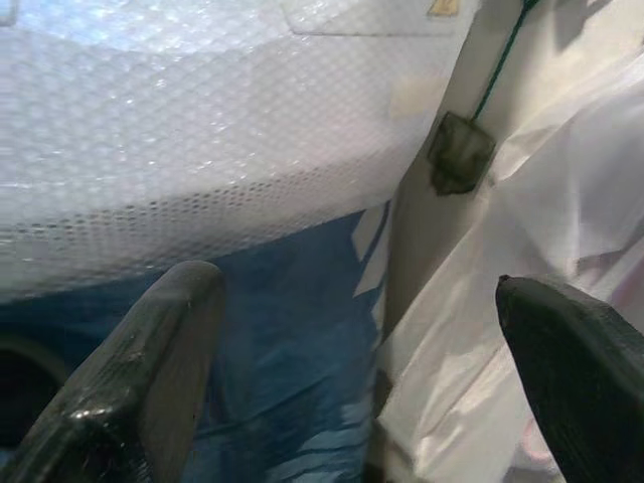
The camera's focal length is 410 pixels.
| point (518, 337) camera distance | 9.2cm |
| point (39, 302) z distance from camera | 29.2cm |
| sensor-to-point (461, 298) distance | 48.8cm |
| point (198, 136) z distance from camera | 27.0cm |
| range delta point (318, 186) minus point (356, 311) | -15.6cm |
